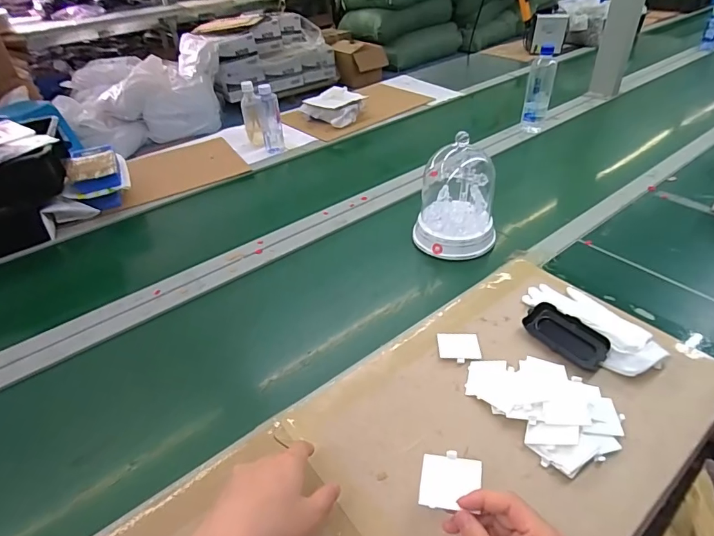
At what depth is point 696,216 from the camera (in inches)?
32.40

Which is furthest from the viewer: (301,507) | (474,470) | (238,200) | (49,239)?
(238,200)

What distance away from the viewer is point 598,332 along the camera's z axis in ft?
1.836

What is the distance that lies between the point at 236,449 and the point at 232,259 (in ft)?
1.314

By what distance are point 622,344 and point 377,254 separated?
1.471 feet

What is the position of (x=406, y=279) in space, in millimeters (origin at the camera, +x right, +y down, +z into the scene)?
(100, 24, 851)

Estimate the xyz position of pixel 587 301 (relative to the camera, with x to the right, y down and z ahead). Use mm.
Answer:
(355, 52, 647)

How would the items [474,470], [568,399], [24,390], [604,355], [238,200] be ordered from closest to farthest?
[474,470] → [568,399] → [604,355] → [24,390] → [238,200]

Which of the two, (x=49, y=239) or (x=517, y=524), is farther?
(x=49, y=239)

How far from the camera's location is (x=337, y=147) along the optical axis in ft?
4.362

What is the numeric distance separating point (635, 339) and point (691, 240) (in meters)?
0.375

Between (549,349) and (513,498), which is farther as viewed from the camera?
(549,349)

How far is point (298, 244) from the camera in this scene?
0.848 meters

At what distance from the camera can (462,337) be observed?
612 millimetres

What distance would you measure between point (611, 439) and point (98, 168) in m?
1.051

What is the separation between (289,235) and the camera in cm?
86.8

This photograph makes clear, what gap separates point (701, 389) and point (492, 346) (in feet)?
0.831

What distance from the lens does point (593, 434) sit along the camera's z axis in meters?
0.474

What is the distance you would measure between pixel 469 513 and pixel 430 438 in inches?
5.12

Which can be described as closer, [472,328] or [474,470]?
[474,470]

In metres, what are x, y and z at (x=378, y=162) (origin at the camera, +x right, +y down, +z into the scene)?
(0.074, -0.362, 1.443)

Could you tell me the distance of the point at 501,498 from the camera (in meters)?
0.368

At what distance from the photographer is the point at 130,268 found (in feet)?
3.174
